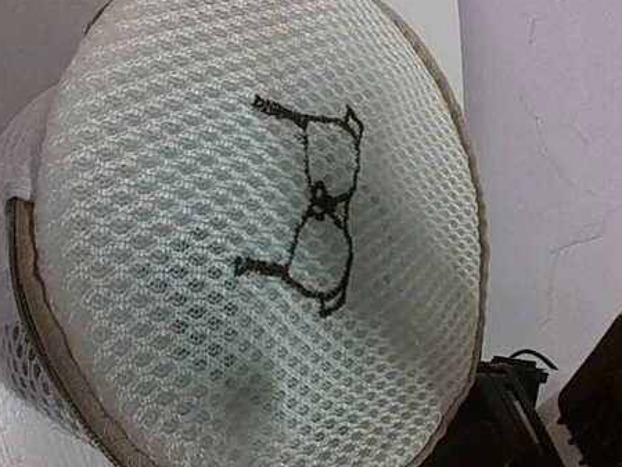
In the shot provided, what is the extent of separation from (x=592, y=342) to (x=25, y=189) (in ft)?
2.556

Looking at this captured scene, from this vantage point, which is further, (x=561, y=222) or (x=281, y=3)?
(x=561, y=222)

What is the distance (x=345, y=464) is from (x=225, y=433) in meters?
0.034

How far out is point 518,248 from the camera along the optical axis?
0.696 meters

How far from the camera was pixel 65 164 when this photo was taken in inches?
2.97

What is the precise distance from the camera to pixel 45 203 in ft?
0.241

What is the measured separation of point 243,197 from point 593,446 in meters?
0.117

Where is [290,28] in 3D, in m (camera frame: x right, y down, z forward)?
(-0.005, -0.050, 0.109)

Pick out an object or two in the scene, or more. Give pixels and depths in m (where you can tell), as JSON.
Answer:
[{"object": "black glasses-like logo", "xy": [316, 205]}, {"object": "laundry bag", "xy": [244, 295], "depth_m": 0.094}]

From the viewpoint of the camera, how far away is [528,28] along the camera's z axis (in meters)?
0.643

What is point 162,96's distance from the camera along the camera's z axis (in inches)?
3.42

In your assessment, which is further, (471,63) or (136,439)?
(471,63)

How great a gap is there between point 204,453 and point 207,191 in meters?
0.051

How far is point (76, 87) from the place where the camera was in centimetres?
7.8

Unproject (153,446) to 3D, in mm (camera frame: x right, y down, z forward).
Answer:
(-29, 39, 78)

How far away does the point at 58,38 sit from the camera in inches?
6.41

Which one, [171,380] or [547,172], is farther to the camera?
[547,172]

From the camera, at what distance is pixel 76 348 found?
74 mm
